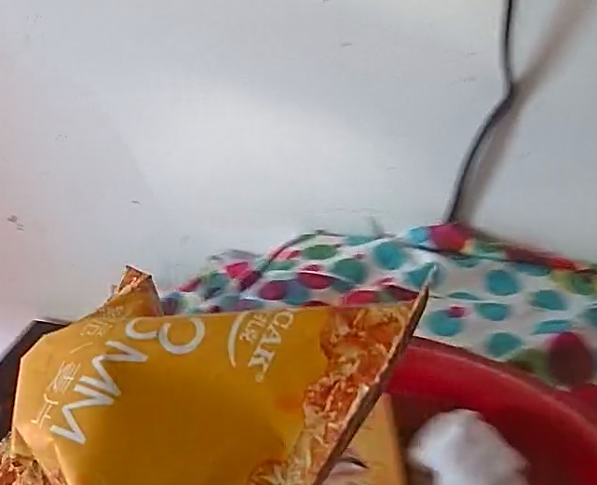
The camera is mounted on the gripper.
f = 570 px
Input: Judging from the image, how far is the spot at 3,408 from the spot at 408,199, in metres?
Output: 0.442 metres
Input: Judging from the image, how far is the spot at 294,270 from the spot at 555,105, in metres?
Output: 0.206 metres
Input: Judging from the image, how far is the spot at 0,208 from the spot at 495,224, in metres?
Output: 0.487 metres
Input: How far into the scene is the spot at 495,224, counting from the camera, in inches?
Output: 15.1 inches
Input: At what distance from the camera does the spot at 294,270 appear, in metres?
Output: 0.387 metres
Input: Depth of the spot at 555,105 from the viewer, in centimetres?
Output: 32.4 centimetres
